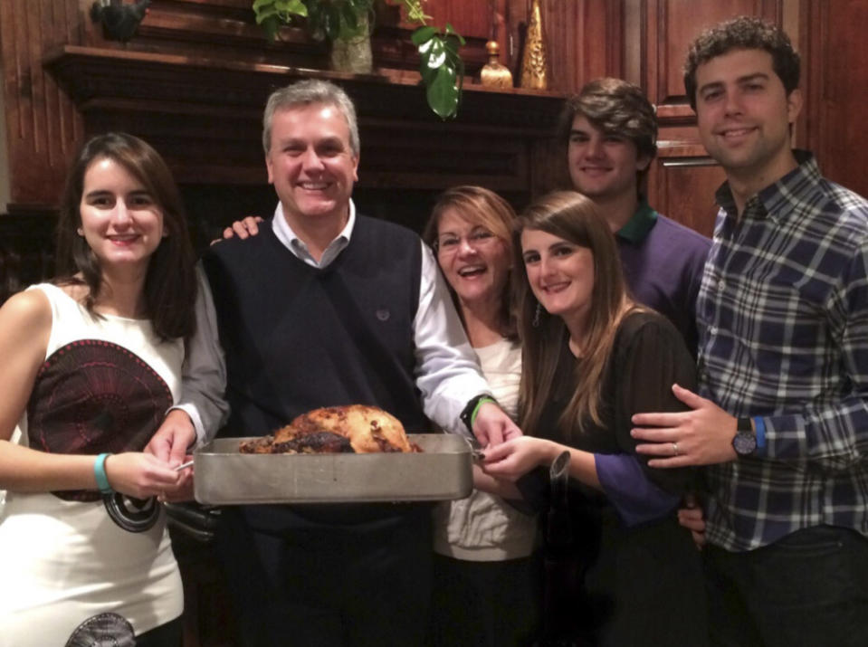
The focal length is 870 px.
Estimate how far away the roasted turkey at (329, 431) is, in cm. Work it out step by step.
Edge pixels: (239, 446), (417, 447)
True size ≈ 30.9 cm
Size in the image = sqrt((417 - 239)^2 + (447 - 446)^2) = 178 px
Depth = focal length * true size / size in the image = 870 * 30.9 / 178 = 151.0 cm
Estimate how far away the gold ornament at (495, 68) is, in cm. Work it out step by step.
Edge pixels: (495, 40), (495, 89)
True size ≈ 17.4 cm
Size in the image = 89 - 40 = 49 px
Depth = focal length * true size / size in the image = 870 * 17.4 / 49 = 308.9 cm
